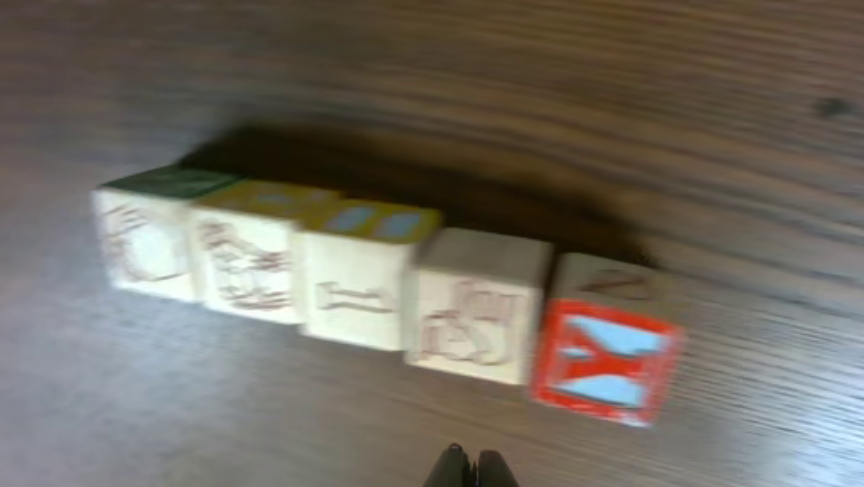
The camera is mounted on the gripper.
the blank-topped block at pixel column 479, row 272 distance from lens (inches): 5
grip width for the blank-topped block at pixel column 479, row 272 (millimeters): 30
